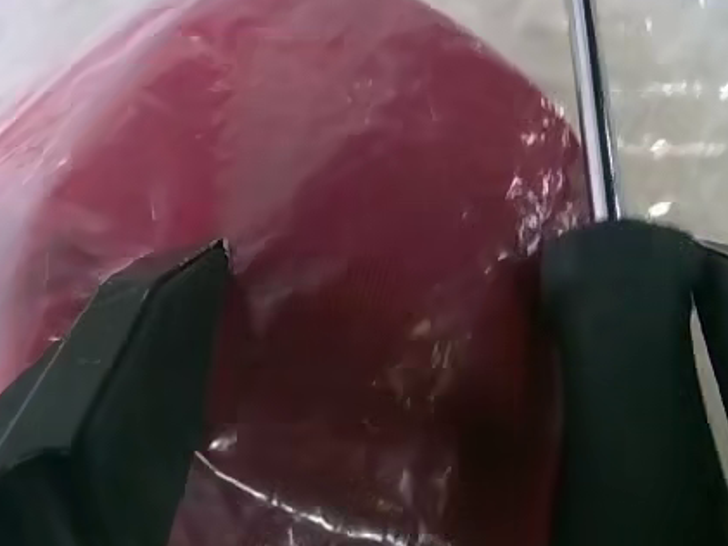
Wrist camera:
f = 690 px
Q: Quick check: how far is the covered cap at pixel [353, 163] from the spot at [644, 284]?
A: ~0.045 m
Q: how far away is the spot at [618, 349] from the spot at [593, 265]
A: ~0.012 m
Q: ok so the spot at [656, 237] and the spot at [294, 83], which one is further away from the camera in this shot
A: the spot at [294, 83]
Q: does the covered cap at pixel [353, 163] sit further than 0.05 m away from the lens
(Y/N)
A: Y
